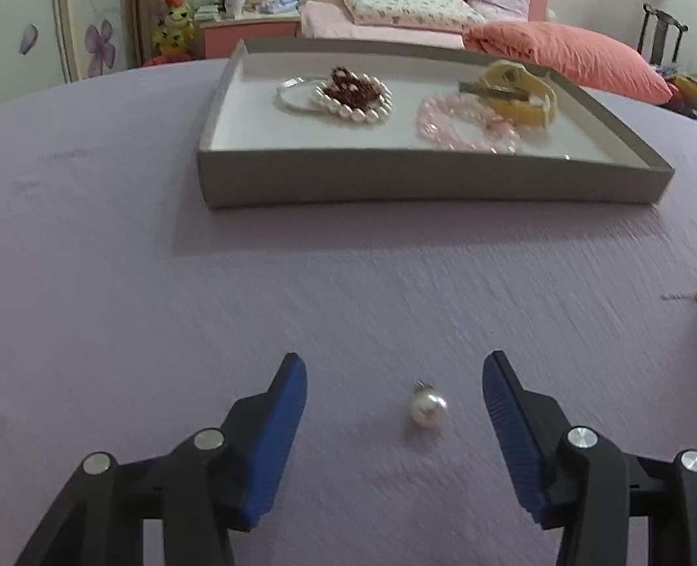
**Question:** So how far away from us is the surface at (x=121, y=349) in this picture?
(a) 14.3 centimeters (b) 6.8 centimeters
**Answer:** a

**Question:** So how far away from us is the yellow watch located at (x=519, y=96) in this picture?
(a) 17.0 centimeters (b) 10.1 centimeters (c) 28.7 centimeters
**Answer:** c

**Question:** So how far away from us is the single pearl earring located at (x=429, y=408) in this picture?
(a) 7.0 centimeters (b) 13.3 centimeters
**Answer:** b

**Question:** So how far away from us is the grey tray located at (x=431, y=178) in this picture?
(a) 9.6 centimeters (b) 20.2 centimeters (c) 88.8 centimeters (d) 42.4 centimeters
**Answer:** b

**Question:** So how far away from us is the surface at (x=356, y=172) in this picture?
(a) 10.6 centimeters (b) 35.7 centimeters (c) 19.4 centimeters
**Answer:** c

**Question:** So how far away from us is the surface at (x=319, y=540) in this picture?
(a) 4.9 centimeters (b) 10.6 centimeters (c) 22.8 centimeters (d) 49.1 centimeters
**Answer:** b

